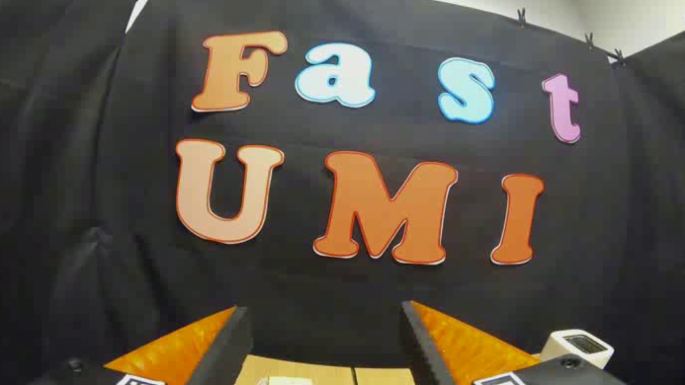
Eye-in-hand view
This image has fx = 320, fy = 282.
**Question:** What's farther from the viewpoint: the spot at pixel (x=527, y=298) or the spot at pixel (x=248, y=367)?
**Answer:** The spot at pixel (x=527, y=298)

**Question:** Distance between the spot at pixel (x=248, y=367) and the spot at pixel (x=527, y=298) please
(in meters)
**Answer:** 0.798 meters

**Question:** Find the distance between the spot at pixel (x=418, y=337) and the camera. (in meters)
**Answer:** 0.114 meters

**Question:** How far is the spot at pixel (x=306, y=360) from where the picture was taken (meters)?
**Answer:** 0.795 meters

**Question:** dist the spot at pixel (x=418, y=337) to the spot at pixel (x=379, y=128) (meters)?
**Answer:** 0.732 meters

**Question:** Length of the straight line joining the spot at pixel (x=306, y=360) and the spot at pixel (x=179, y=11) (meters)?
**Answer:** 1.327 meters

